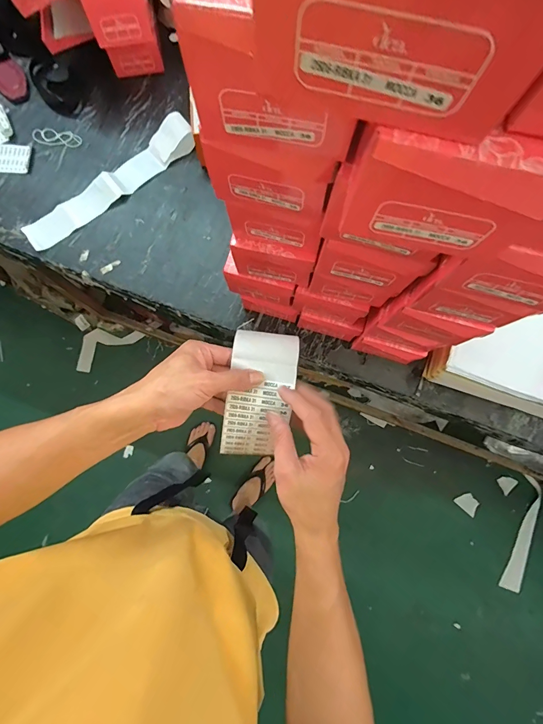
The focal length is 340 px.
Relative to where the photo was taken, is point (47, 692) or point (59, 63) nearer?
point (47, 692)

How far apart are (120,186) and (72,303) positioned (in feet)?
2.75

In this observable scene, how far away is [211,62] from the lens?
0.707ft

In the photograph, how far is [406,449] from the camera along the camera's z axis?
143.5cm

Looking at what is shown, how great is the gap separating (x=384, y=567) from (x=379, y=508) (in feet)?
0.74

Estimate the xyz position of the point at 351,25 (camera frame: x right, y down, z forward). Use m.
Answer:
(0.031, -0.132, 0.135)

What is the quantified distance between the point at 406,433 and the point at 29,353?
1.71 m

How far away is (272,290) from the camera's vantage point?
1.995ft

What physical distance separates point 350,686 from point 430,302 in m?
0.41

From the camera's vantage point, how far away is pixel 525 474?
4.284 ft

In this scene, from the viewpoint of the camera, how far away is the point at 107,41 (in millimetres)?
773

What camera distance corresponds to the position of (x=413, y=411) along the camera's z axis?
4.505 ft

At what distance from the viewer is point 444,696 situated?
1.26 meters

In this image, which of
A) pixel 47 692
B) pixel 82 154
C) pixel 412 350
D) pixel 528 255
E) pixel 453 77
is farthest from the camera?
pixel 82 154

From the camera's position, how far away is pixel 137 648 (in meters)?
0.25

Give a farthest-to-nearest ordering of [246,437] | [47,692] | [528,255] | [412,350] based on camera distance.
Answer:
[412,350] > [246,437] > [528,255] > [47,692]

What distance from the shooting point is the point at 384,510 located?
1.45 metres

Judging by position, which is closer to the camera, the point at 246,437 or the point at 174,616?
the point at 174,616

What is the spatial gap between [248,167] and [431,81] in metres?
0.20

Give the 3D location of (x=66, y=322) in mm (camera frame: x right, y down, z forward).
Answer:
(-920, -179, 1545)

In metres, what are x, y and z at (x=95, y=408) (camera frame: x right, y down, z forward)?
(-0.166, 0.044, 0.327)

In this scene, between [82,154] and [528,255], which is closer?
[528,255]

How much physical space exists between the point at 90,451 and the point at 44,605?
124 mm
